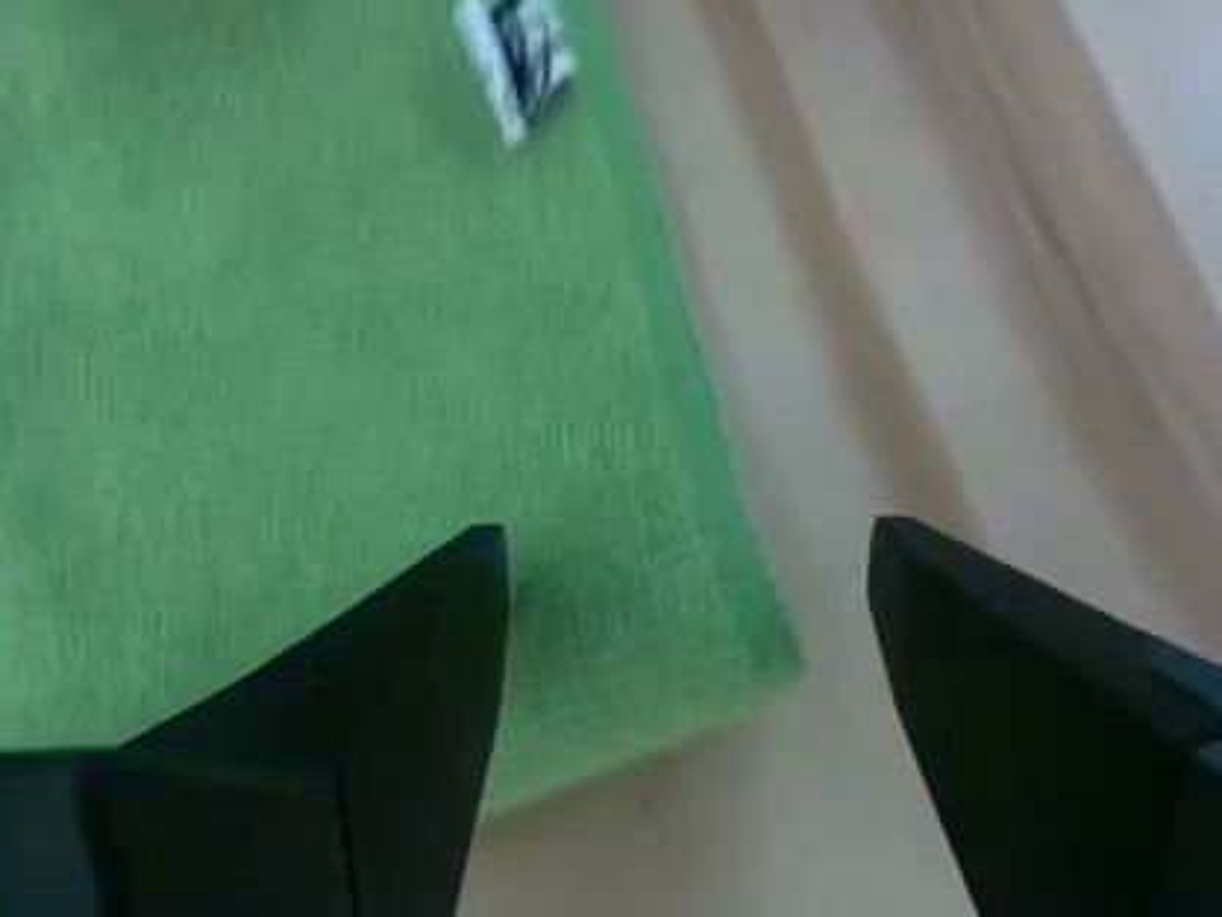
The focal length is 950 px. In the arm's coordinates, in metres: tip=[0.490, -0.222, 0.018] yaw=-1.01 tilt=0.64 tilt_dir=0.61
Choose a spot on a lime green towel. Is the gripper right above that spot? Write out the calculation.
Lime green towel: at (139, 324)
Going straight down, the gripper lands at: (677, 583)
Offset right in the picture ≈ -0.079 m
Offset up in the picture ≈ 0.038 m
Picture right, in the arm's axes = (cos(yaw), sin(yaw)) = (cos(-1.01), sin(-1.01)) = (0.532, -0.847)
Picture up, in the arm's axes = (-sin(yaw), cos(yaw)) = (0.847, 0.532)
Move = offset right * picture right + offset up * picture up = -0.079 * (0.532, -0.847) + 0.038 * (0.847, 0.532) = (-0.010, 0.087) m
Target = tip + move = (0.490, -0.222) + (-0.010, 0.087) = (0.480, -0.135) m
Length of the move = sqrt((-0.010)^2 + 0.087^2) = 0.088 m
Lined up (within 0.02 m)? 0.088 >= 0.02, so no
